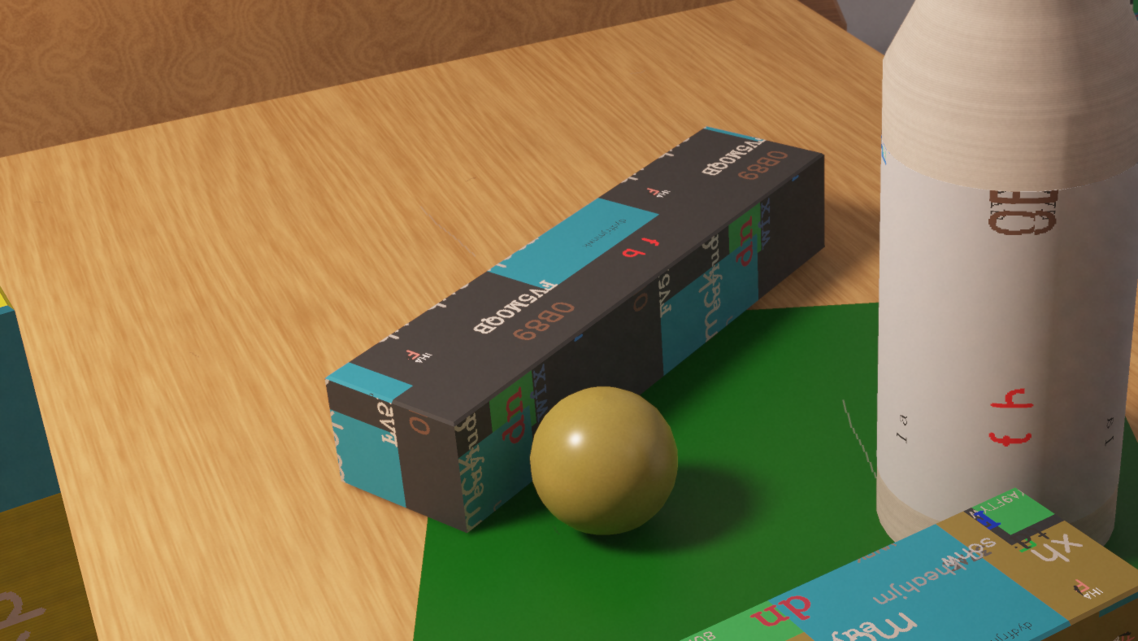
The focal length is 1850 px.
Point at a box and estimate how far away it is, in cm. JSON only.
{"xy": [573, 321], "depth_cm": 53.2}
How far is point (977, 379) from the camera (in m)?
0.447
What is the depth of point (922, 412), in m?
0.462
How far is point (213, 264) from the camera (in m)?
0.662
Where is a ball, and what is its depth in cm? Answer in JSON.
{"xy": [604, 460], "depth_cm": 47.9}
